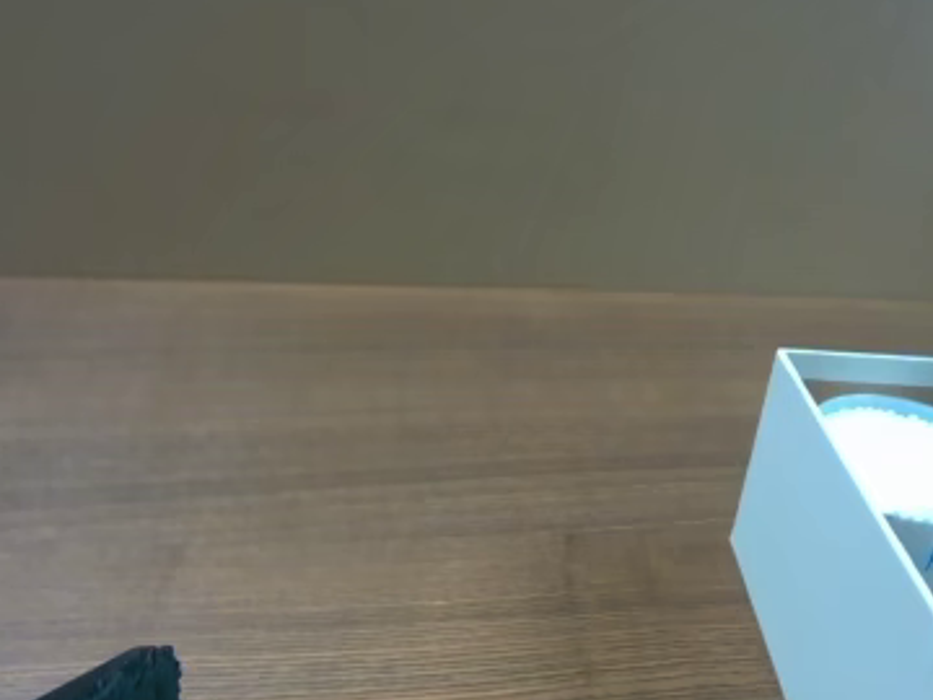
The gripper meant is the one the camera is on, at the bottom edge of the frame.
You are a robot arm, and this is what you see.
Measured from the fingertips, the box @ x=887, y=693 is 17.8cm away.
